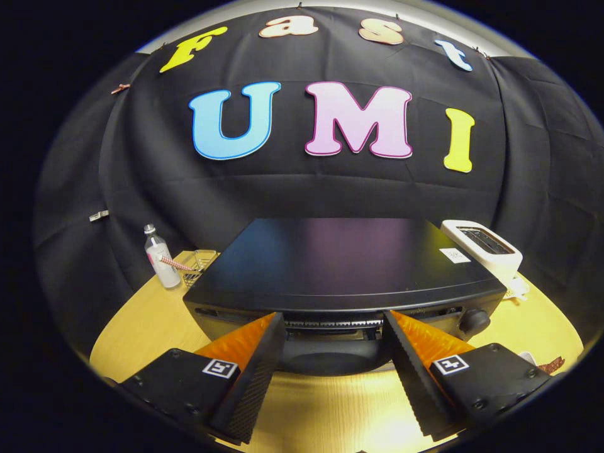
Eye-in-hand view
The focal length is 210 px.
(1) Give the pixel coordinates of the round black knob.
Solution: (x=475, y=323)
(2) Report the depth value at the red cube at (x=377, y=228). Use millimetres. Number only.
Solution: not in the image
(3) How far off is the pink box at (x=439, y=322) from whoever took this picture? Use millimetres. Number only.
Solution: not in frame
